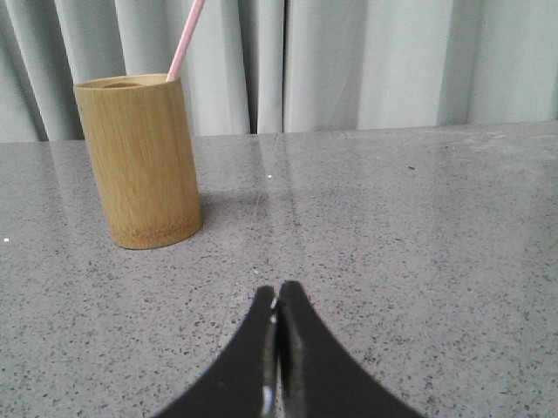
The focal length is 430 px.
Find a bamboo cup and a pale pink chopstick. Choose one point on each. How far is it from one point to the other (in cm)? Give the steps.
Bamboo cup: at (132, 115), depth ≈ 30.4 cm
Pale pink chopstick: at (179, 58), depth ≈ 32.9 cm
Gap in the image plane ≈ 5.5 cm
Depth gap = 32.9 - 30.4 = 2.5 cm
Straight-line distance = √(gap in the image plane² + depth gap²) = √(5.5² + 2.5²) = 6.0 cm
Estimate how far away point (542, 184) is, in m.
0.425
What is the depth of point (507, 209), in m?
0.378
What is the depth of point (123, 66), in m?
0.696
